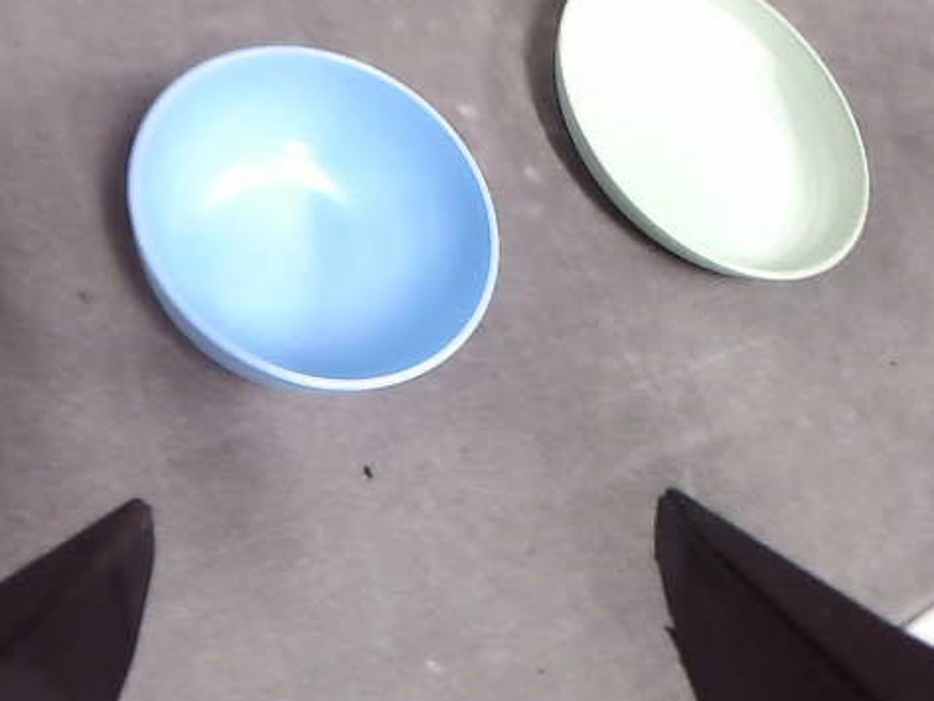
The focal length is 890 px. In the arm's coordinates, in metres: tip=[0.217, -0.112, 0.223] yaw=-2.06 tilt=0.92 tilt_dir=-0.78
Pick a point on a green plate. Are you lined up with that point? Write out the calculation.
Green plate: pixel (711, 121)
Where the gripper would land, going straight down: (186, 688)
Gap right in the image ≈ 0.254 m
Gap up in the image ≈ 0.300 m
Image right, in the arm's axes = (cos(yaw), sin(yaw)) = (cos(-2.06), sin(-2.06)) = (-0.470, -0.883)
Image up, in the arm's axes = (-sin(yaw), cos(yaw)) = (0.883, -0.470)
Move = gap right × image right + gap up × image up = 0.254 × (-0.470, -0.883) + 0.300 × (0.883, -0.470) = (0.146, -0.365) m
Goal = tip + move = (0.217, -0.112) + (0.146, -0.365) = (0.363, -0.477) m
Distance to move = √(0.146² + (-0.365)²) = 0.393 m
Lined up (within 0.02 m)? 0.393 ≥ 0.02, so no
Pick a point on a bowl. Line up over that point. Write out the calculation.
Bowl: pixel (311, 210)
Where the gripper would land, going straight down: (186, 688)
Gap right in the image ≈ 0.027 m
Gap up in the image ≈ 0.181 m
Image right, in the arm's axes = (cos(yaw), sin(yaw)) = (cos(-2.06), sin(-2.06)) = (-0.470, -0.883)
Image up, in the arm's axes = (-sin(yaw), cos(yaw)) = (0.883, -0.470)
Move = gap right × image right + gap up × image up = 0.027 × (-0.470, -0.883) + 0.181 × (0.883, -0.470) = (0.147, -0.109) m
Goal = tip + move = (0.217, -0.112) + (0.147, -0.109) = (0.364, -0.221) m
Distance to move = √(0.147² + (-0.109)²) = 0.183 m
Already lined up (within 0.02 m)? 0.183 ≥ 0.02, so no
